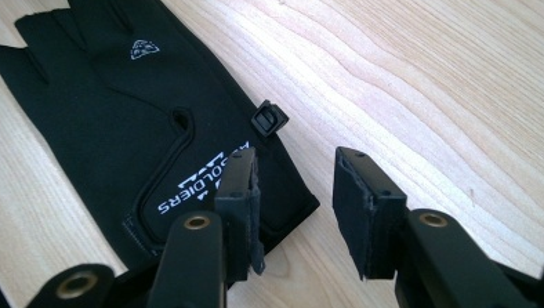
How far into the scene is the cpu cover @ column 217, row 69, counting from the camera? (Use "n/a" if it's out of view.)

n/a

